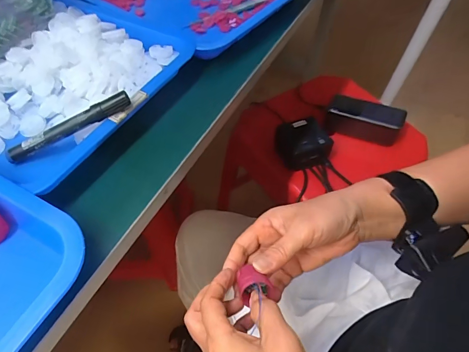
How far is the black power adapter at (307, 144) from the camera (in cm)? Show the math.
Edges: (274, 144), (333, 144)
Physical span ≈ 10.9 cm
Apparent span = 333 - 274 = 59 px
Focal length ≈ 340 px
Distance = focal length * physical span / apparent span = 340 * 10.9 / 59 = 62.8 cm
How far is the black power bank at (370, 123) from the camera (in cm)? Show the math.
Edges: (325, 111), (403, 127)
Physical span ≈ 15.2 cm
Apparent span = sqrt((403 - 325)^2 + (127 - 111)^2) = 80 px
Distance = focal length * physical span / apparent span = 340 * 15.2 / 80 = 64.6 cm
